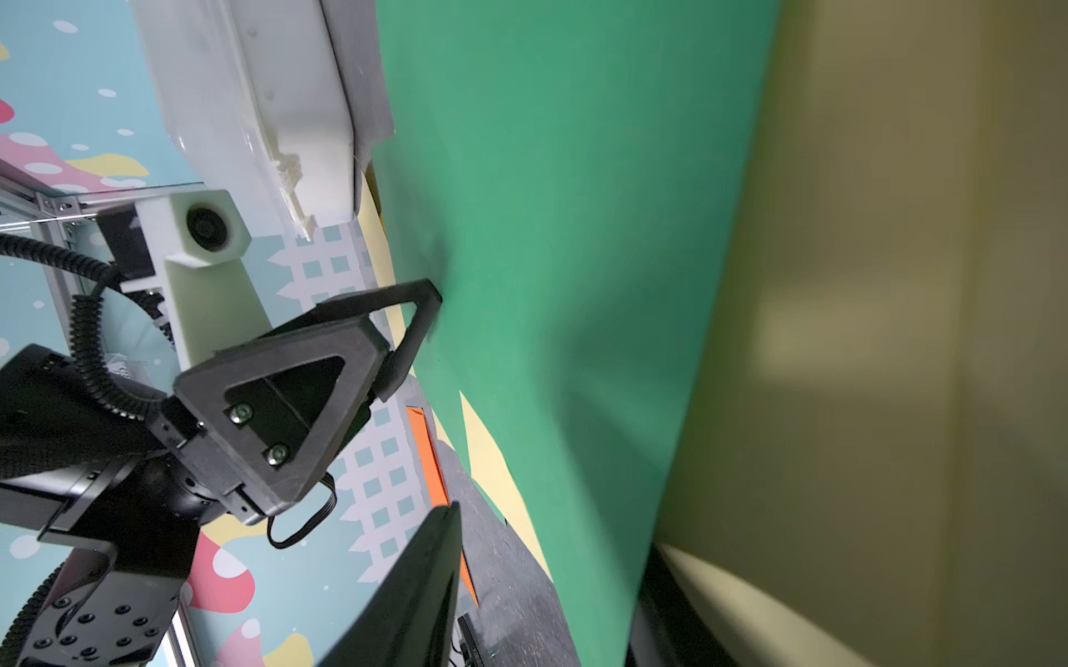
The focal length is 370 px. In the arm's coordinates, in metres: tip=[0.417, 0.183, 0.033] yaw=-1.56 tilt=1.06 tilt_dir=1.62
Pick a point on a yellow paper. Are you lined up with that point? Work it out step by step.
Yellow paper: at (866, 346)
Spot straight below the gripper: (593, 499)
Gap right in the image: about 0.039 m
Gap up in the image: about 0.068 m
Image right, in the arm's axes = (cos(yaw), sin(yaw)) = (cos(-1.56), sin(-1.56)) = (0.011, -1.000)
Image up, in the arm's axes = (-sin(yaw), cos(yaw)) = (1.000, 0.011)
Move = gap right * image right + gap up * image up = 0.039 * (0.011, -1.000) + 0.068 * (1.000, 0.011) = (0.068, -0.038) m
Target = tip + move = (0.417, 0.183) + (0.068, -0.038) = (0.485, 0.145) m
Length of the move = sqrt(0.068^2 + (-0.038)^2) = 0.078 m
Lined up (within 0.02 m)? 0.078 >= 0.02, so no
